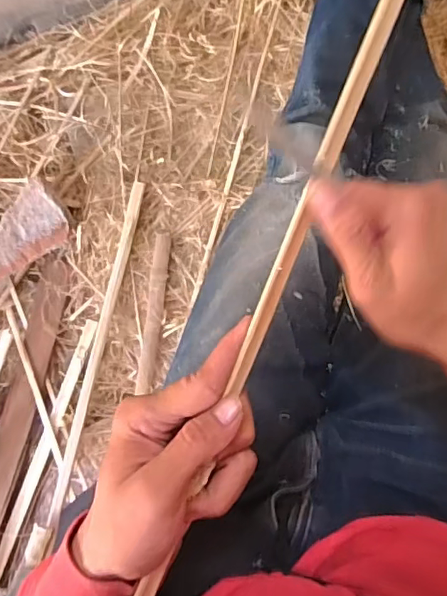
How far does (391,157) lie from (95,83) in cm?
50.7

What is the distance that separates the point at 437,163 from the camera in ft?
1.907

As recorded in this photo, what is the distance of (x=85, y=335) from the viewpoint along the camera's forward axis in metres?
0.850

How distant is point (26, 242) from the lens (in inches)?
32.73

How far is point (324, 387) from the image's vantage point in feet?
1.819

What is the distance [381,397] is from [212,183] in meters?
0.474

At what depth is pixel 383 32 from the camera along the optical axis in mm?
282

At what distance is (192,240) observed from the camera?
84.7cm

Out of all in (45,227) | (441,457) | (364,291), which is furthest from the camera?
(45,227)

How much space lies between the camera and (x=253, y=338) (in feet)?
0.966

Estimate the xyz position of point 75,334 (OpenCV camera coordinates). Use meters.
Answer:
(-0.226, 0.056, 0.855)

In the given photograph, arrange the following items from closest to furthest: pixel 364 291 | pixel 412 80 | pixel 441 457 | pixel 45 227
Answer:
pixel 364 291, pixel 441 457, pixel 412 80, pixel 45 227

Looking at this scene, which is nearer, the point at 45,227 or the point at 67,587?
the point at 67,587

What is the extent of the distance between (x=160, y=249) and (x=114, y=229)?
81 millimetres

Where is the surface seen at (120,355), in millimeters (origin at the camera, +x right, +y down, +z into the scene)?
(-156, 89, 843)

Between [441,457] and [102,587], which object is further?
[441,457]

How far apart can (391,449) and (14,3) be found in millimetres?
880

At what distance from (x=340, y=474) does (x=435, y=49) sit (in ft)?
2.188

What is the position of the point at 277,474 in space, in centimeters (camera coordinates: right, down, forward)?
(4.9, 15.6, 46.6)

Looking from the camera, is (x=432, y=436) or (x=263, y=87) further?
(x=263, y=87)

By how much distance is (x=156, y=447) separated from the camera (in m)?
0.291

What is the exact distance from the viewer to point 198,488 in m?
0.299

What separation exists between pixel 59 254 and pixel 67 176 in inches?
4.98
